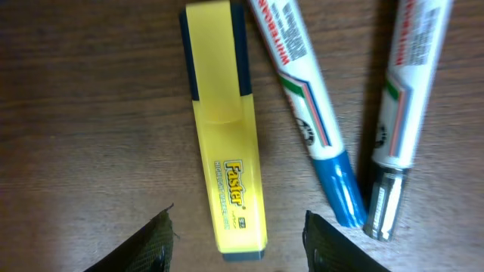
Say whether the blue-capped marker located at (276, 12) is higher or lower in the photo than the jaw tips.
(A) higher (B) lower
(A)
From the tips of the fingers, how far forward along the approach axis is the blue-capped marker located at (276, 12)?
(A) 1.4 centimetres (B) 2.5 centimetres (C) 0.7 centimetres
(B)
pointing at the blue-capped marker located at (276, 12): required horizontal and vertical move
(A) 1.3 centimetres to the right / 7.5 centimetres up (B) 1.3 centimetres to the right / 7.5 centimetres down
(A)
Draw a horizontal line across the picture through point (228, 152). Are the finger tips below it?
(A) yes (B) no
(A)
